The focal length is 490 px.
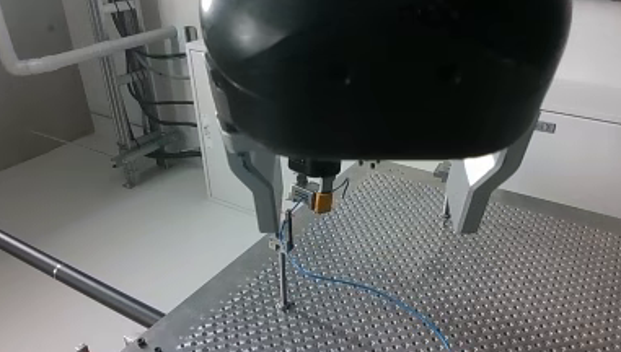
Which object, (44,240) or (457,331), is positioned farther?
(44,240)

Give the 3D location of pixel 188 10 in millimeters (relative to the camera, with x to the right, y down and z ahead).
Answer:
(-526, -713, 2198)

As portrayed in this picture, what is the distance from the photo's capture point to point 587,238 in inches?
33.36

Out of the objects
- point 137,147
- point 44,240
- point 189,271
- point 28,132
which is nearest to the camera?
point 189,271

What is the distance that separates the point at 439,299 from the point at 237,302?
299 millimetres

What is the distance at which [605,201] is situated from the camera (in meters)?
1.310

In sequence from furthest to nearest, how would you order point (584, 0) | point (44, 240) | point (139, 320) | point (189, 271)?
point (44, 240) → point (189, 271) → point (584, 0) → point (139, 320)

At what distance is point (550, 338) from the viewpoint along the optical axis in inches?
25.58

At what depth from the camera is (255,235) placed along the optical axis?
6.640 feet

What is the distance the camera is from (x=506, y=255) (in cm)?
81.3

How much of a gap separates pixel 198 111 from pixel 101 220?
2.045 feet

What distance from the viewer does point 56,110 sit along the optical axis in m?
2.669

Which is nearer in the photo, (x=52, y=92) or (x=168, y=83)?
(x=168, y=83)

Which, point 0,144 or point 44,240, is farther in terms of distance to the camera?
point 0,144

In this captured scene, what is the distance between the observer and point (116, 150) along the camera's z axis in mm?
2725

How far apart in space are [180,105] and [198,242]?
2.408 ft

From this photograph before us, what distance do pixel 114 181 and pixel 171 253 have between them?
69.6cm

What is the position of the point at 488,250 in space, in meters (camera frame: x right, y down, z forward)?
(0.301, 0.126, 0.826)

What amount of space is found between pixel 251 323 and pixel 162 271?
1.244 m

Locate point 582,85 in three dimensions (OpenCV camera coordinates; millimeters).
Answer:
(789, -262, 1422)

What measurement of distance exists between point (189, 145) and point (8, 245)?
161.6cm

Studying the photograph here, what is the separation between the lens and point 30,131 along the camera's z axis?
259.4cm

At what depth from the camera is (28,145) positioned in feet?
8.547
